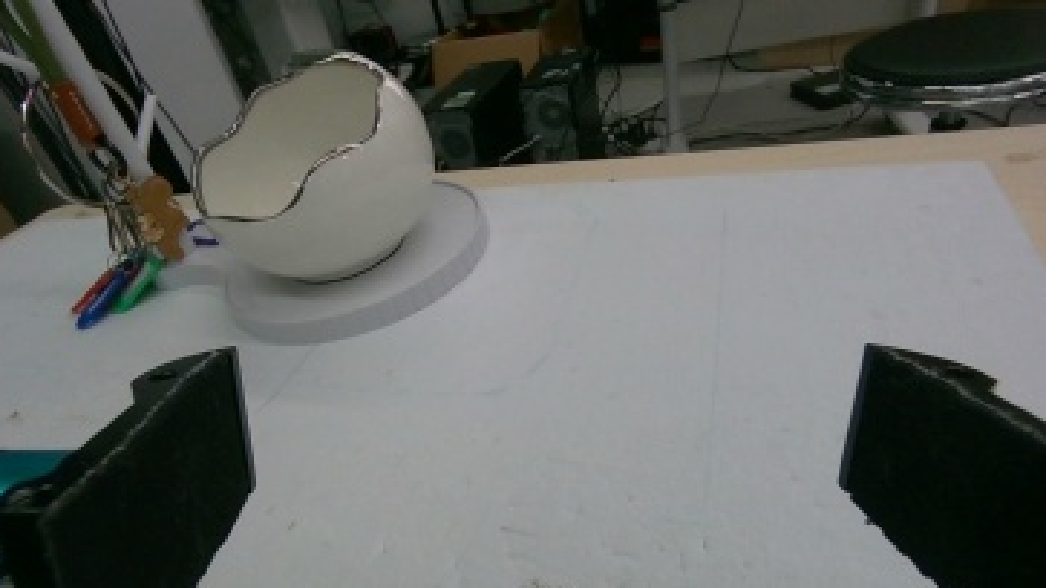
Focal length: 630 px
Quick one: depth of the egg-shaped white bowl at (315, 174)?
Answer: 293 mm
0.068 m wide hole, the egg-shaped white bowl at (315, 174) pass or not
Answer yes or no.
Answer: no
